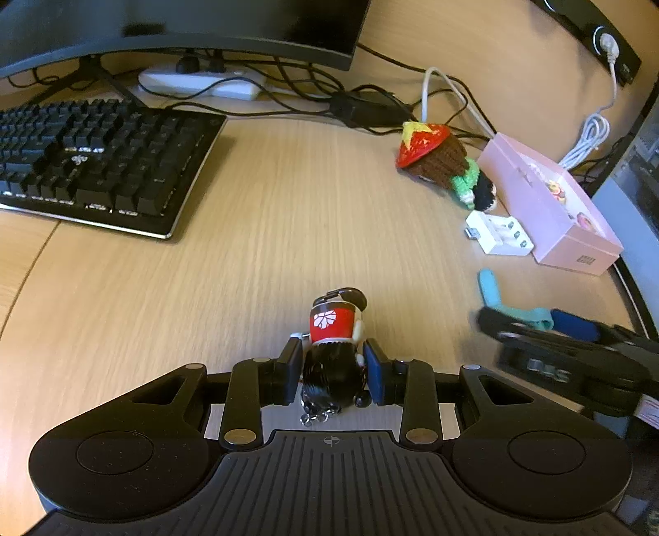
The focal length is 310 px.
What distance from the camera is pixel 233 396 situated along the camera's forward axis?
0.076m

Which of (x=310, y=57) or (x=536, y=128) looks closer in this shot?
(x=310, y=57)

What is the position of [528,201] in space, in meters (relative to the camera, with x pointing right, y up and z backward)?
(0.242, 0.092, -0.322)

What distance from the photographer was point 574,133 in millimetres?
423

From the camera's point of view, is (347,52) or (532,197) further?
(532,197)

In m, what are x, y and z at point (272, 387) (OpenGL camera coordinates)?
(-0.021, -0.037, -0.096)

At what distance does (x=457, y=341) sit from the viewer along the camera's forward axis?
8.09 inches

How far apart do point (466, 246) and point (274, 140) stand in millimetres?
221

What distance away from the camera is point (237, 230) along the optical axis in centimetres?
21.0

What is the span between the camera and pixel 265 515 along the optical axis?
0.040 metres

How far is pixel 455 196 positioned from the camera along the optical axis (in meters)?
0.333

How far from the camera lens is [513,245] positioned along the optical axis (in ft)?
0.964

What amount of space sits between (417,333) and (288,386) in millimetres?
123

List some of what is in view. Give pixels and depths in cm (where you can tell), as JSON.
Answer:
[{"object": "small figurine keychain", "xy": [335, 344], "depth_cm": 13.4}, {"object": "black keyboard", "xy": [95, 161], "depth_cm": 16.8}, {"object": "desk", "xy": [246, 247], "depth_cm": 20.4}, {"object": "monitor", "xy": [177, 29]}]

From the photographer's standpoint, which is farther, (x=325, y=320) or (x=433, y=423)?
(x=325, y=320)

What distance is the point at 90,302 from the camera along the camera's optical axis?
5.62 inches

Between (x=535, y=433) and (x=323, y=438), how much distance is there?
0.051 meters
